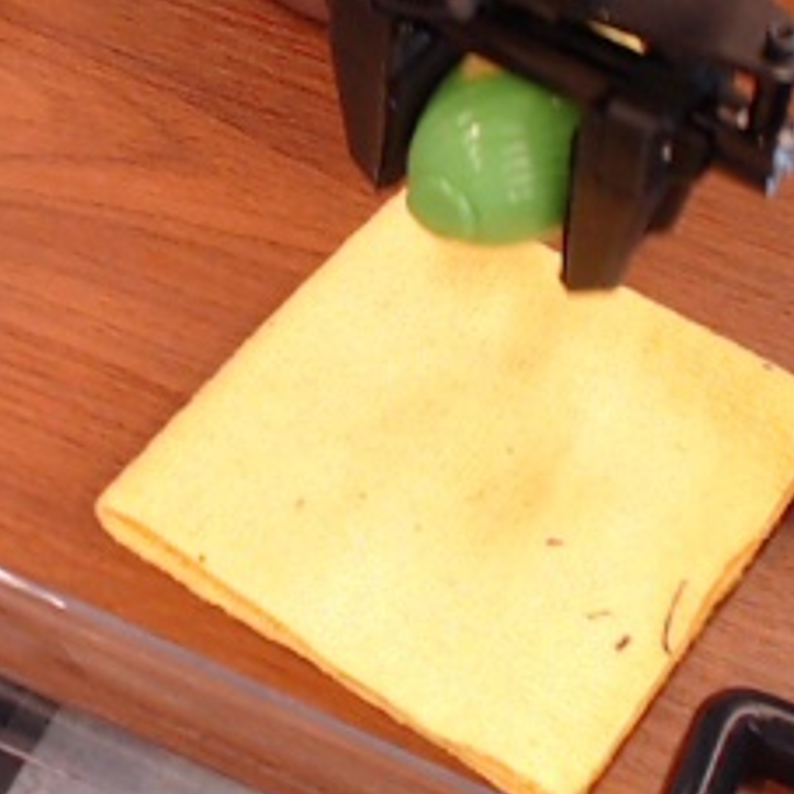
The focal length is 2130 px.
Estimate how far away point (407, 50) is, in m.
0.396
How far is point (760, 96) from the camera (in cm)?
35.2
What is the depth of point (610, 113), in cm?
36.2
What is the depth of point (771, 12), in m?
0.353
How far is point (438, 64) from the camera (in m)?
0.411
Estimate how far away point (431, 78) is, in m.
0.411
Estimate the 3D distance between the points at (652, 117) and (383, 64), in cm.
5.5
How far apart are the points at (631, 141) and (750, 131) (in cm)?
2.0
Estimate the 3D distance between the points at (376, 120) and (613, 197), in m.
0.052
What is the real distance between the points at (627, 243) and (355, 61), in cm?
6.0
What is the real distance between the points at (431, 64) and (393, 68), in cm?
1.6
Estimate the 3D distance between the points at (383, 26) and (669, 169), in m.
0.058
